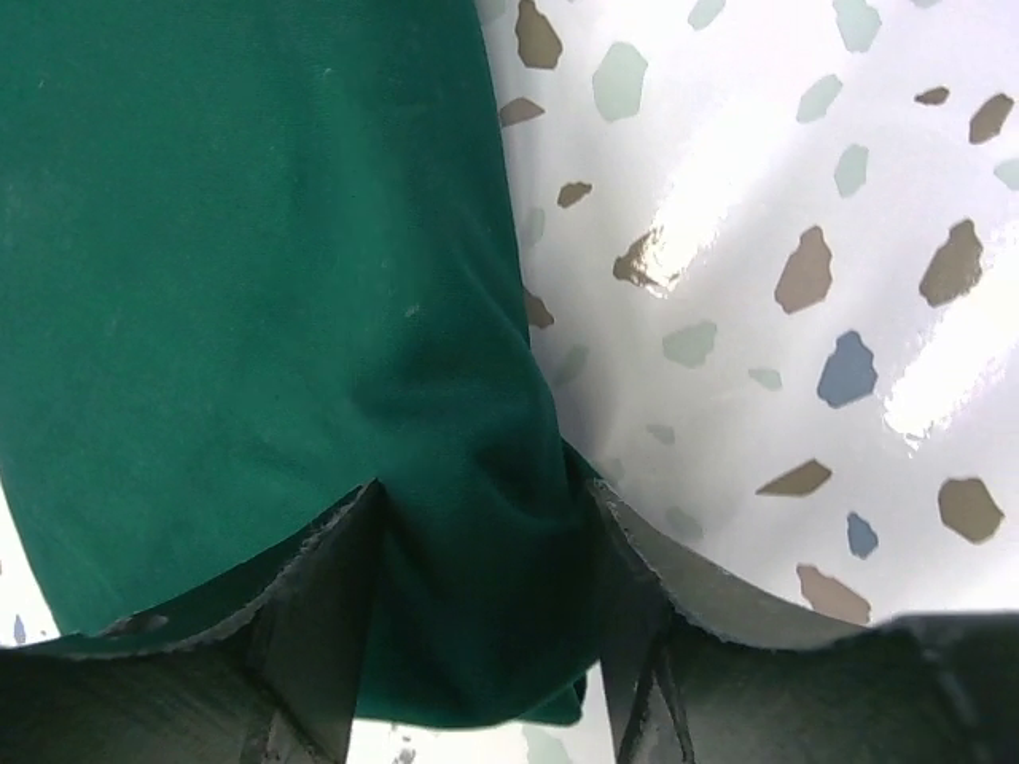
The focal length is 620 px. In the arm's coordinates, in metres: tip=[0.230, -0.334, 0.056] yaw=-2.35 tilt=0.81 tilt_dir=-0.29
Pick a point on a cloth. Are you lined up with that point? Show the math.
Cloth: pixel (271, 241)
Going straight down, the gripper lands at: (485, 489)
Error right in the picture ≈ -0.067 m
Error up in the picture ≈ 0.061 m
Picture right, in the arm's axes = (cos(yaw), sin(yaw)) = (cos(-2.35), sin(-2.35)) = (-0.703, -0.711)
Picture up, in the arm's axes = (-sin(yaw), cos(yaw)) = (0.711, -0.703)
Move = error right × picture right + error up × picture up = -0.067 × (-0.703, -0.711) + 0.061 × (0.711, -0.703) = (0.090, 0.005) m
Target = tip + move = (0.230, -0.334) + (0.090, 0.005) = (0.320, -0.329) m
Length of the move = √(0.090² + 0.005²) = 0.090 m
Lined up (within 0.02 m)? 0.090 ≥ 0.02, so no
